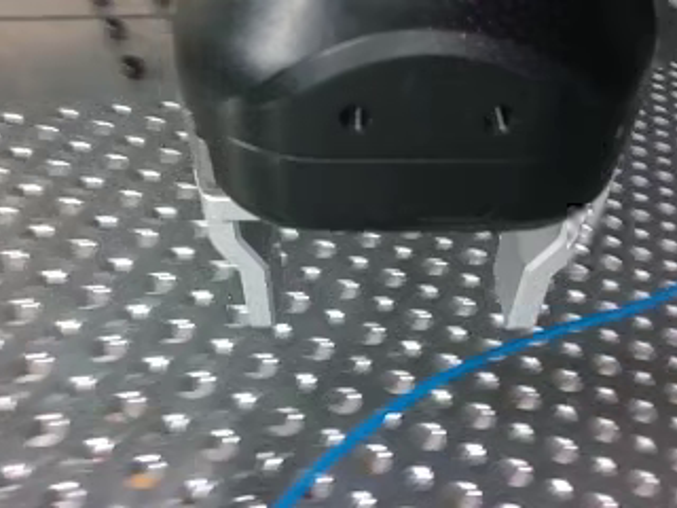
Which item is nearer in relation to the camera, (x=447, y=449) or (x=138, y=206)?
(x=447, y=449)

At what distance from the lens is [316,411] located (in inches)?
7.50

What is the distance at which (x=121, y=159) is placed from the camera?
243 mm

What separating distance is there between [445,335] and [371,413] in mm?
44

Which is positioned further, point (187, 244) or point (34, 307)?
point (187, 244)

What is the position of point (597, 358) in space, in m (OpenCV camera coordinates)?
(0.094, 0.038, 0.233)

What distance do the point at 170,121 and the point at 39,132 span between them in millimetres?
49

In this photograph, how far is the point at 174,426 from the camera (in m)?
0.176

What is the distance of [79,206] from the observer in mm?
222

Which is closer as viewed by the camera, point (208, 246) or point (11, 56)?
point (208, 246)

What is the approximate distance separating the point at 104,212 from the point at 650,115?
12.06 inches

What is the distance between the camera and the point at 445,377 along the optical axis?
0.689 feet

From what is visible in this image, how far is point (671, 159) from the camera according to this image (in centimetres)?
34.4

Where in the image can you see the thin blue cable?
(529,339)

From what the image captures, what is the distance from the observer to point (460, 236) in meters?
0.260

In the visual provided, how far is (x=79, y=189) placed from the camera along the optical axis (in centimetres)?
22.8

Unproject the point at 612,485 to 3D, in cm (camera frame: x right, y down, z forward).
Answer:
(8.6, 7.2, 19.8)
